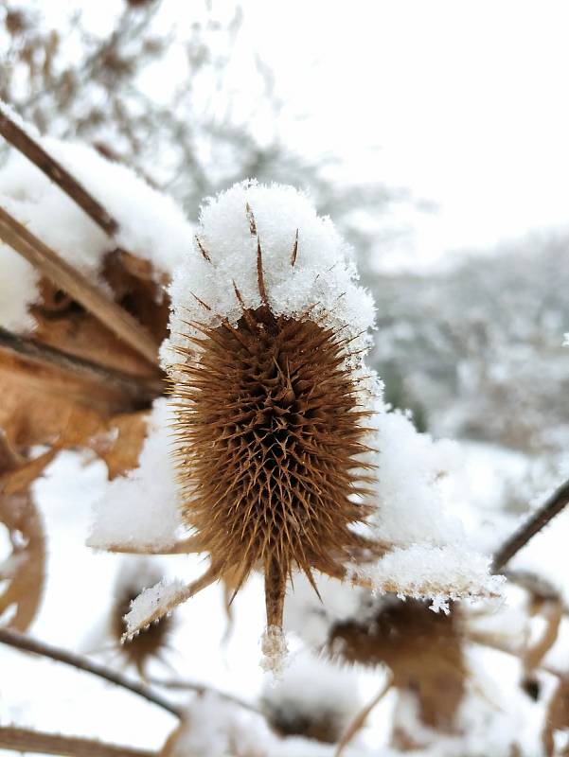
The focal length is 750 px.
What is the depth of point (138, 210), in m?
0.217
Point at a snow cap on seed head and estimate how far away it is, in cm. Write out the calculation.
Position in the image: (284, 265)
Edge pixels: (186, 261), (356, 272)
Size in the image = √((356 - 186)² + (272 - 261)²) = 170 px
True size ≈ 3.2 cm
Distance = focal length · true size / size in the image = 750 · 3.2 / 170 = 14.1 cm
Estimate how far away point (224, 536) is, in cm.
16.2
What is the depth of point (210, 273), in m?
0.144
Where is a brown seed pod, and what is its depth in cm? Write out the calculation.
Position in the image: (272, 447)
Edge pixels: (260, 262), (280, 625)
Size in the image = √((280 - 260)² + (625 - 262)²) = 364 px
True size ≈ 7.6 cm
Distance = focal length · true size / size in the image = 750 · 7.6 / 364 = 15.7 cm
